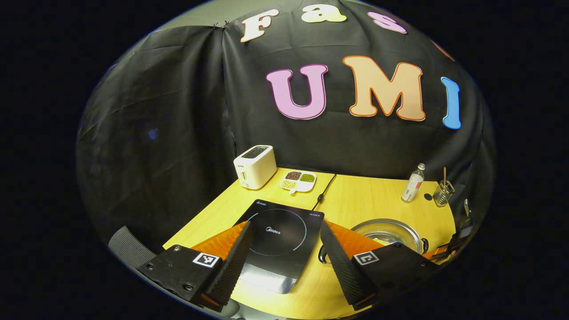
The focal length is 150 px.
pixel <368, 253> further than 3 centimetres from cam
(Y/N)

Y

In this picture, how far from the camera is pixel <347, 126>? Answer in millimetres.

About 541 millimetres.

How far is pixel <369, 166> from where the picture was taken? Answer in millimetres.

596 millimetres from the camera.

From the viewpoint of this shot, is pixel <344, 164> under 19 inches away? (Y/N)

N

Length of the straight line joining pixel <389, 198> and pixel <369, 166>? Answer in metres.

Close to 0.199 metres.

